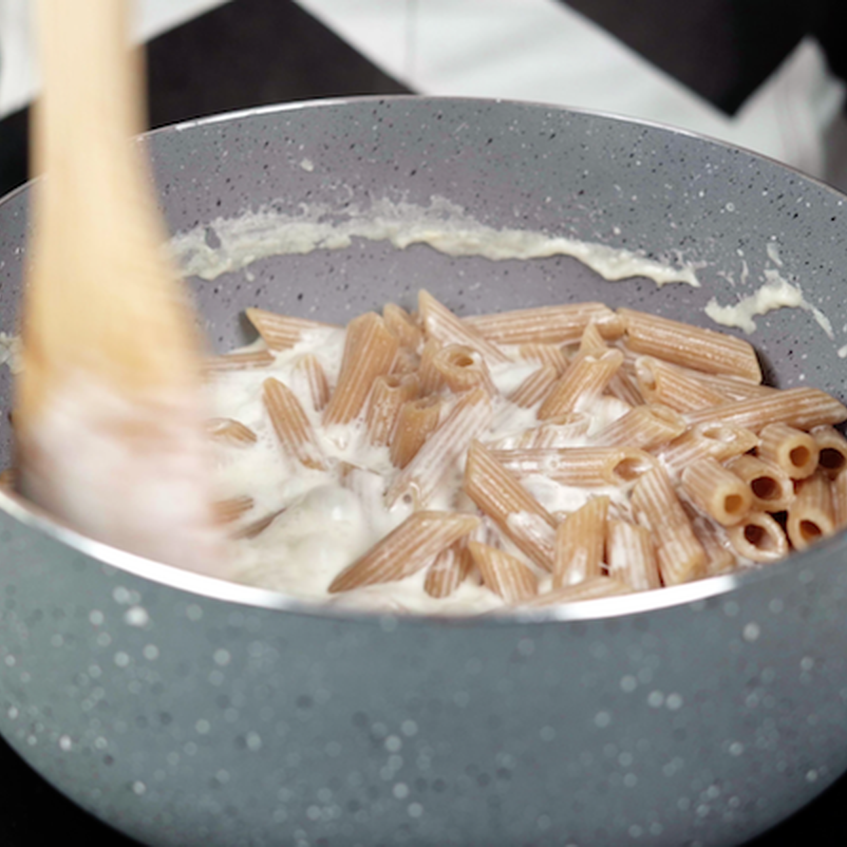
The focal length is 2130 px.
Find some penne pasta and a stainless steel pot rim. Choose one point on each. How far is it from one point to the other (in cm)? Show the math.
Penne pasta: at (777, 411), depth ≈ 60.5 cm
Stainless steel pot rim: at (413, 620), depth ≈ 41.7 cm
Gap in the image plane ≈ 11.9 cm
Depth gap = 60.5 − 41.7 = 18.8 cm
Distance = √(gap in the image plane² + depth gap²) = √(11.9² + 18.8²) = 22.2 cm
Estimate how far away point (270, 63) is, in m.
0.86
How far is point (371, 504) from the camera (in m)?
0.60
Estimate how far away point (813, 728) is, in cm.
46.0
